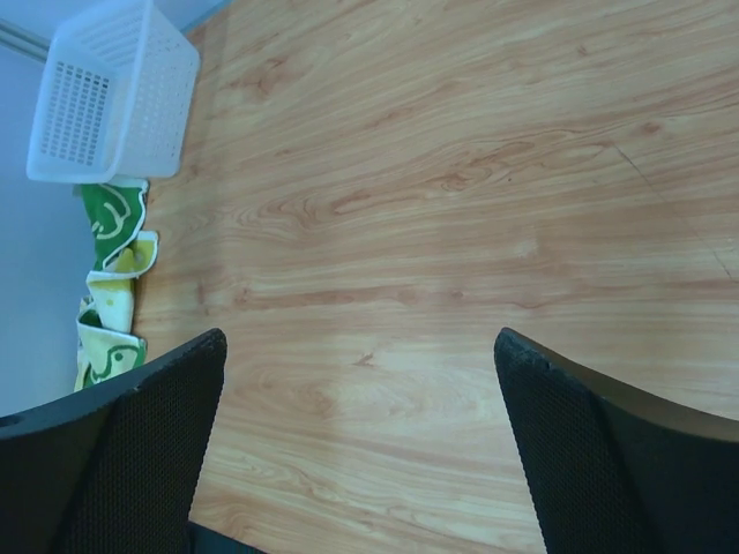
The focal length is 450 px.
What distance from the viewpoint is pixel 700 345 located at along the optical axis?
0.27 m

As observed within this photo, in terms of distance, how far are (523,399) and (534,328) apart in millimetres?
228

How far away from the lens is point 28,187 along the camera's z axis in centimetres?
76.1

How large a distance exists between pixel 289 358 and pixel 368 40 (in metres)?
0.35

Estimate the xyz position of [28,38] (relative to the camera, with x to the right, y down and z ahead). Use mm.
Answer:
(-578, -407, 760)

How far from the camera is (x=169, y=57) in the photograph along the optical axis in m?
0.60

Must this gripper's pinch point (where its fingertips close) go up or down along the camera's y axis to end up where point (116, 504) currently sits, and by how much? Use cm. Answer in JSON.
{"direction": "down", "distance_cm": 2.2}

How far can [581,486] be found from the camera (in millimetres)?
90

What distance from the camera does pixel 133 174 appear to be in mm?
602

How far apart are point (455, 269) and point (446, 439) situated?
0.14 m

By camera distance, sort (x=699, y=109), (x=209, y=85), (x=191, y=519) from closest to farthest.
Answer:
1. (x=699, y=109)
2. (x=191, y=519)
3. (x=209, y=85)

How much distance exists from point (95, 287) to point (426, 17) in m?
0.57

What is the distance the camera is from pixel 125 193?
0.73 meters

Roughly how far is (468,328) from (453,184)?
126 millimetres

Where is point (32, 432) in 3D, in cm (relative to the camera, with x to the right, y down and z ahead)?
(-4.8, 2.3, 6.4)

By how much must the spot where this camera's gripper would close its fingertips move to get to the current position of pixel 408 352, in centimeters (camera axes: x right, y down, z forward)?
(4.0, 4.8, 24.7)

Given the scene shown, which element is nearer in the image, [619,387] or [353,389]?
[619,387]

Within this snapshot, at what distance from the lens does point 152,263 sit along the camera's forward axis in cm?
67.5

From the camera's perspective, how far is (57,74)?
764 millimetres

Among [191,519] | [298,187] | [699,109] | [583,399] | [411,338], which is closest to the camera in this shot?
[583,399]

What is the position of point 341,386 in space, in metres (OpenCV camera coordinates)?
(-0.023, 0.108, 0.437)

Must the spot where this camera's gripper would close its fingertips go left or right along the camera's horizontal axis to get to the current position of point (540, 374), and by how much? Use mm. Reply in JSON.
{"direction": "right", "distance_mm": 45}

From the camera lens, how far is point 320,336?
1.509ft

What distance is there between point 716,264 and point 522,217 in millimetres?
128

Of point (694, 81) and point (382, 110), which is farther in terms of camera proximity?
point (382, 110)

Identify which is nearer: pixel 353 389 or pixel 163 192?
pixel 353 389

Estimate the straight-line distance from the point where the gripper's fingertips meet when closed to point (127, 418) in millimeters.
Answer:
78
